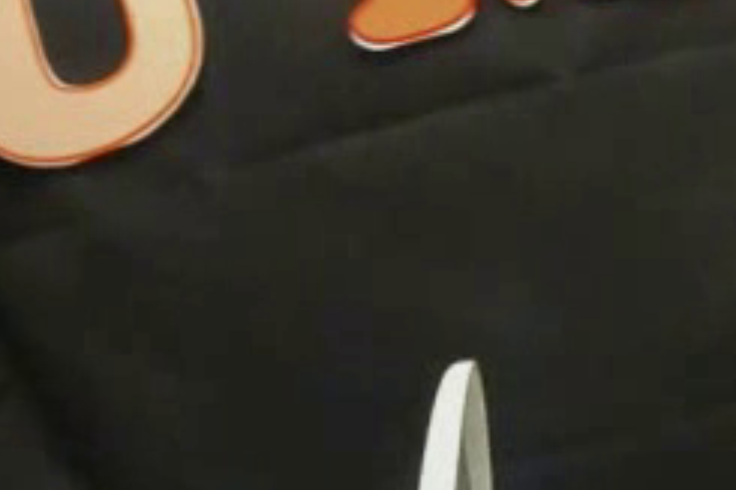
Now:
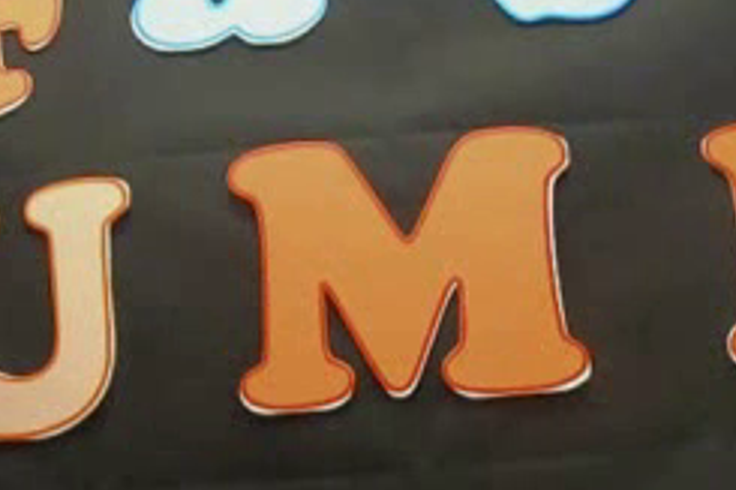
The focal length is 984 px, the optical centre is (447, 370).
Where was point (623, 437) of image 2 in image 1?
out of view
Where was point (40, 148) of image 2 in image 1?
out of view
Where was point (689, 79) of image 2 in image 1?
out of view
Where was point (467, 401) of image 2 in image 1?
out of view
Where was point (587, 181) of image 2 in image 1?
out of view
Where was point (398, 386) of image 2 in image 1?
out of view
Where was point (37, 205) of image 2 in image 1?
out of view
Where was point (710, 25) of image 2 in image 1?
out of view
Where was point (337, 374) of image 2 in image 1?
out of view
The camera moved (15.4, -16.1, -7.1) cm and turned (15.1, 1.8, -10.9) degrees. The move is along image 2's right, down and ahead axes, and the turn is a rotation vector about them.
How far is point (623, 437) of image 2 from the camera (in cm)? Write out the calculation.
In image 1: out of view, so can't triangulate
Depth ≈ 107.1 cm
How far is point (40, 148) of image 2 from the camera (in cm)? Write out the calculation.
In image 1: out of view, so can't triangulate
Depth ≈ 113.1 cm
